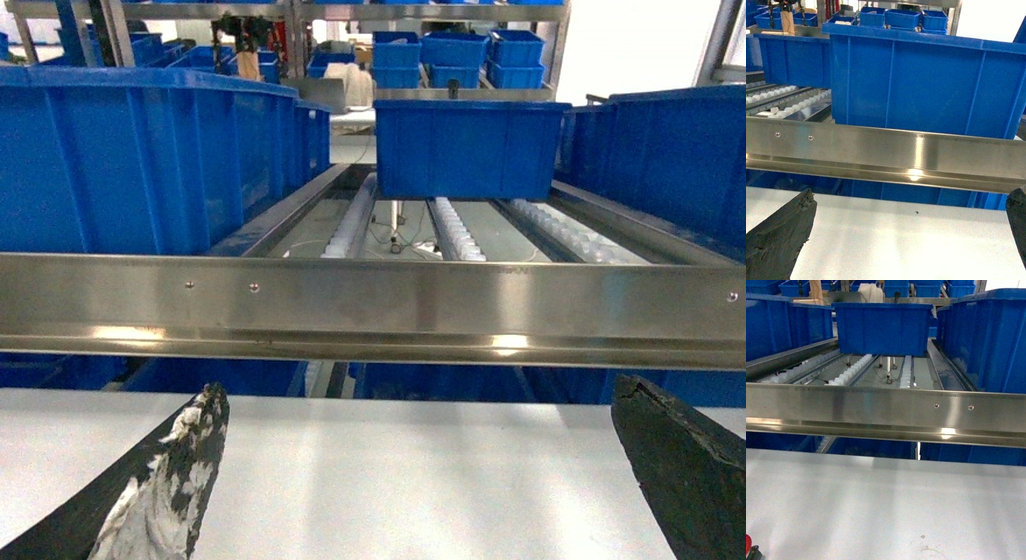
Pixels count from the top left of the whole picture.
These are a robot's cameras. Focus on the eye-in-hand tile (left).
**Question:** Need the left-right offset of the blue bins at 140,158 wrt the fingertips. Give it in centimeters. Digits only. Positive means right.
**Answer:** -19.8

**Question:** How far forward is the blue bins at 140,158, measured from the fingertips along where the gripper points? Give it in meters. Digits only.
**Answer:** 0.299

